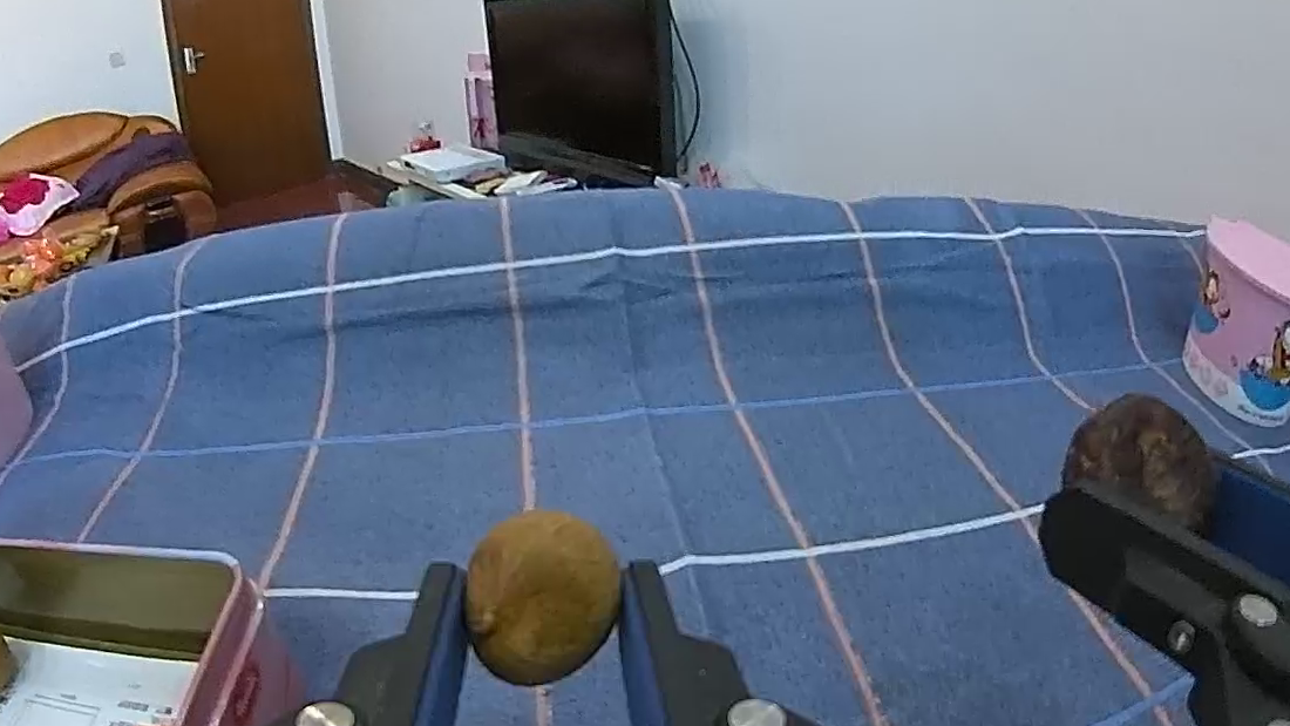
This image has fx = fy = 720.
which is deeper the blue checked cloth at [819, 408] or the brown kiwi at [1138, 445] The blue checked cloth, it's more distant.
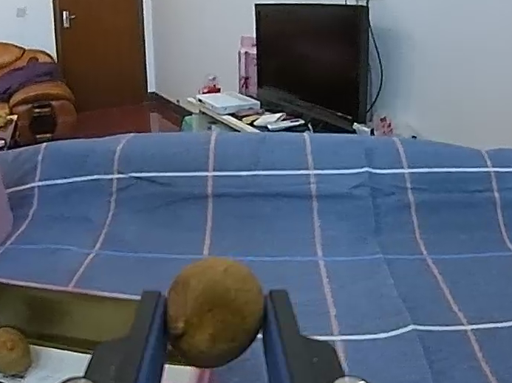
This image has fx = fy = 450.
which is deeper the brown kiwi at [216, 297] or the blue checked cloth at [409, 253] The blue checked cloth, it's more distant.
